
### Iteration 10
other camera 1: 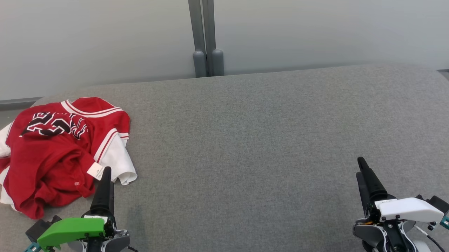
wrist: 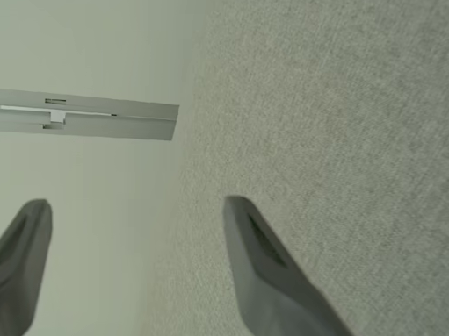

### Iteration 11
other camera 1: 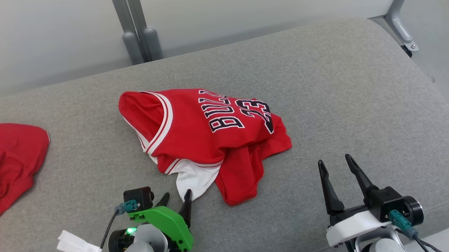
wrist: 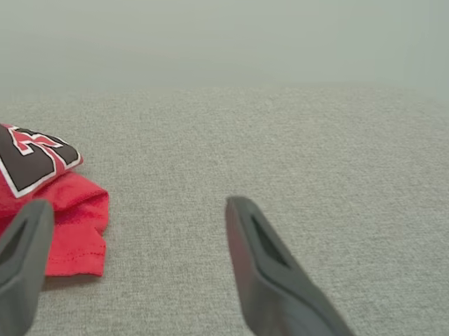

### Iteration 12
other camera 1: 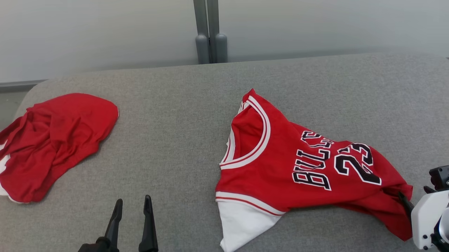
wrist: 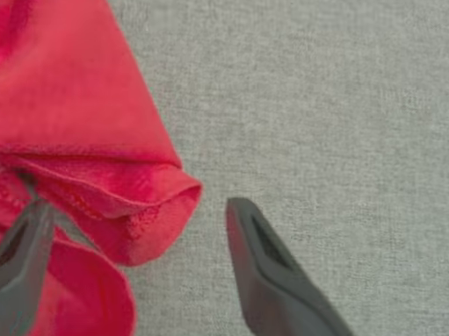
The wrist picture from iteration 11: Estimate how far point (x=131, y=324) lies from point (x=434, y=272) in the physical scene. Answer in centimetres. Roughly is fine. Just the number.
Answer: 17
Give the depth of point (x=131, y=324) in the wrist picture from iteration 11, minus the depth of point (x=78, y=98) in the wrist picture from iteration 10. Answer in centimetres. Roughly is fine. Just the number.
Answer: -50
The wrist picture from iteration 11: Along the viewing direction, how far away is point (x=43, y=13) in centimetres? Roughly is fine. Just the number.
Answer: 66
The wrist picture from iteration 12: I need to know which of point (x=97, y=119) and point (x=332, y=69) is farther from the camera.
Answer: point (x=332, y=69)
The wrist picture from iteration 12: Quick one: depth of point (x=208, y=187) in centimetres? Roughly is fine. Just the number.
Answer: 17
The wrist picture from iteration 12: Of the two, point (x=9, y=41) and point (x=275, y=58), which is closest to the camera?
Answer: point (x=9, y=41)
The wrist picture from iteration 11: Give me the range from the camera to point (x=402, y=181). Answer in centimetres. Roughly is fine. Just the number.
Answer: 35
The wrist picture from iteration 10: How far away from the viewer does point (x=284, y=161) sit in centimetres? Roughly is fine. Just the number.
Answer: 23
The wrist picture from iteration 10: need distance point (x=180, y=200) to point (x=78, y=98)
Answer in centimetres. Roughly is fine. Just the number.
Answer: 41
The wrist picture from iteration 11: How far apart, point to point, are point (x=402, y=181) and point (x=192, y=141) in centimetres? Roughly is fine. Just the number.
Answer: 16
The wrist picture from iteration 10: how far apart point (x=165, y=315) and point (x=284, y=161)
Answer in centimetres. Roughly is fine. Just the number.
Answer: 24
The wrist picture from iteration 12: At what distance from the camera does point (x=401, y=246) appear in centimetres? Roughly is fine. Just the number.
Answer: 20
